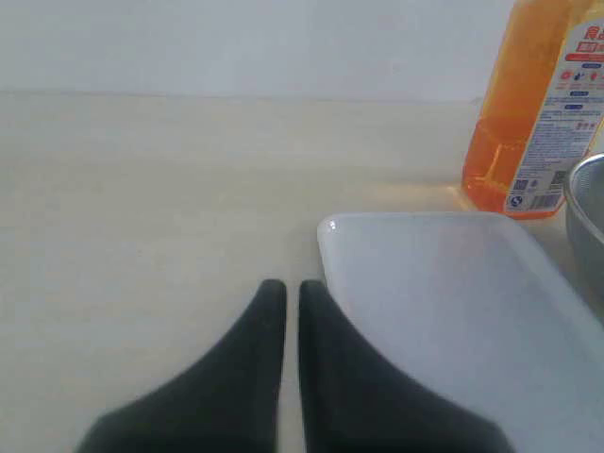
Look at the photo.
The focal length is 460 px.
Does pixel (512, 329) appear deeper in the image than pixel (298, 251)? True or false?
Answer: false
How far into the scene is pixel (192, 243), counting from the camera? Use centimeters.
Answer: 42.6 cm
What is the Euclidean distance between pixel (273, 115) and pixel (512, 329)? Use centimeters.
Answer: 44.3 cm
